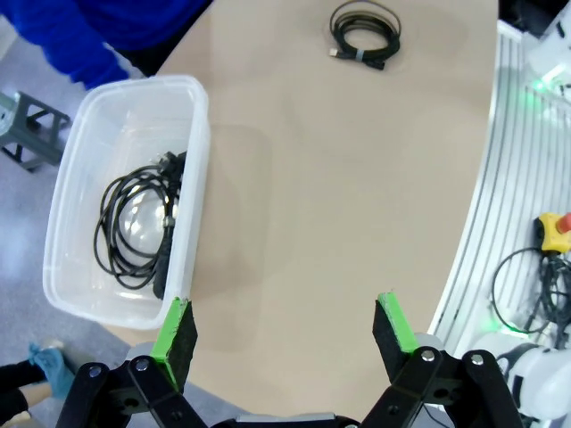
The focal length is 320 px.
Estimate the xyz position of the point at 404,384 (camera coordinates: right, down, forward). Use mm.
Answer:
(36, 49, 83)

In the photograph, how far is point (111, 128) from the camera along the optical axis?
47.2 cm

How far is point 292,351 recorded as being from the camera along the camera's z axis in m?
0.429

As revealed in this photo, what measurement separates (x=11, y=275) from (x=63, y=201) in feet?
5.632

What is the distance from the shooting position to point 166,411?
0.237 feet

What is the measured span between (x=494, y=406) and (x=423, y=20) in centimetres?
69.8

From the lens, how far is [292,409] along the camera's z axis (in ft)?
1.349

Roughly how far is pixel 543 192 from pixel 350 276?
0.563 meters

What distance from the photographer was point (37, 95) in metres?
1.666

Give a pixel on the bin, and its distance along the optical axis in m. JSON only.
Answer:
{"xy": [194, 178], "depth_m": 0.387}

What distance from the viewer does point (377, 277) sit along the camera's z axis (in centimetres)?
44.2

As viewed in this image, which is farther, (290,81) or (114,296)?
(290,81)

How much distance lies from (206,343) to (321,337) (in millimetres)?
166

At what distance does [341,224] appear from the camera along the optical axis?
461 millimetres

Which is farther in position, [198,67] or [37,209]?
[37,209]

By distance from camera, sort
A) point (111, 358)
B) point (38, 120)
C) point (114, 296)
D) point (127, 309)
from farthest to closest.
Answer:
point (38, 120)
point (111, 358)
point (114, 296)
point (127, 309)

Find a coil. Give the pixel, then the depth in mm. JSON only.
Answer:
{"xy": [365, 32], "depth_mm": 530}

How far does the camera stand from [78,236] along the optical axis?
424mm

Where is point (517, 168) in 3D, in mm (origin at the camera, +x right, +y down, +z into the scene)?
(540, -120, 603)
